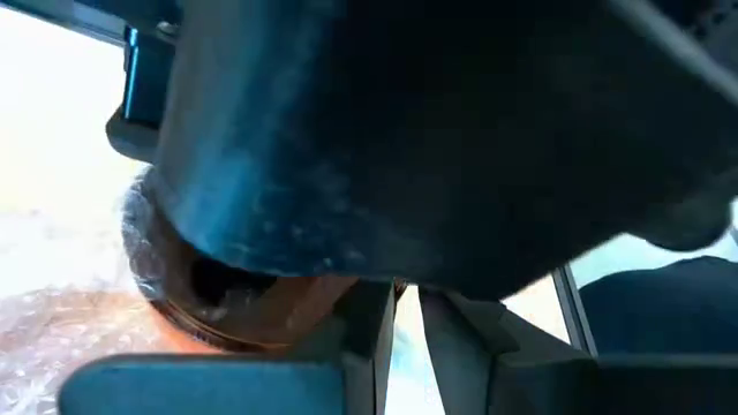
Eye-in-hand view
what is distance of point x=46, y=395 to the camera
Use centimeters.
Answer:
16.5
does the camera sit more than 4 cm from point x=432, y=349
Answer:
Yes
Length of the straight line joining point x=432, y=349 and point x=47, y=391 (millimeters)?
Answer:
184
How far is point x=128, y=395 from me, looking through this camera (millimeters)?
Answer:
35
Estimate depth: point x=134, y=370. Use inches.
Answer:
1.4
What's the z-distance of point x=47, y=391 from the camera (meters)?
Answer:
0.166
